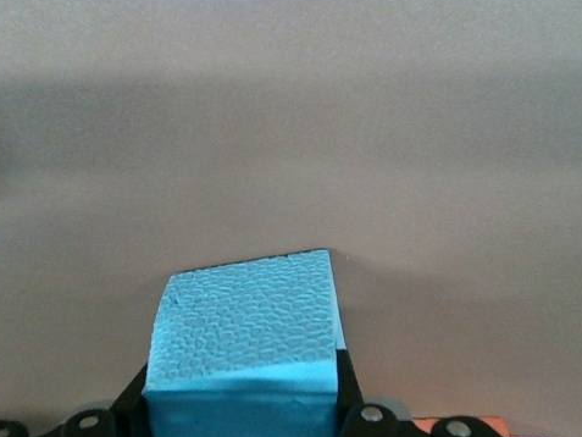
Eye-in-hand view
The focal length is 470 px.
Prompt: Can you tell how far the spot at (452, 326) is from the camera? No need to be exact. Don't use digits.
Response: Nineteen centimetres

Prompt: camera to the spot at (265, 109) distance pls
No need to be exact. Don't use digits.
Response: Sixteen centimetres

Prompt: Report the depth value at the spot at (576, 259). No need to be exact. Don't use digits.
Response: Seventeen centimetres

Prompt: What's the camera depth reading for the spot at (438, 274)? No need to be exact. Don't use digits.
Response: Eighteen centimetres

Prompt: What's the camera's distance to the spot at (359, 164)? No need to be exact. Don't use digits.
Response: Sixteen centimetres

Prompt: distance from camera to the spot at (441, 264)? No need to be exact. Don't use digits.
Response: Eighteen centimetres

